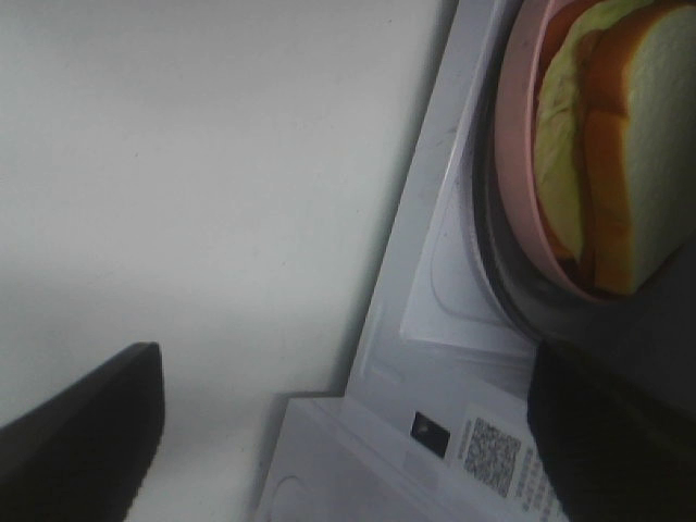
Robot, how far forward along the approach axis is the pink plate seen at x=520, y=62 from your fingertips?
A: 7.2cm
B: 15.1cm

B

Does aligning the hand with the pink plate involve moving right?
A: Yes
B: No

A

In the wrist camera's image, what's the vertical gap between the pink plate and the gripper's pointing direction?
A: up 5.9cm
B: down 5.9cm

A

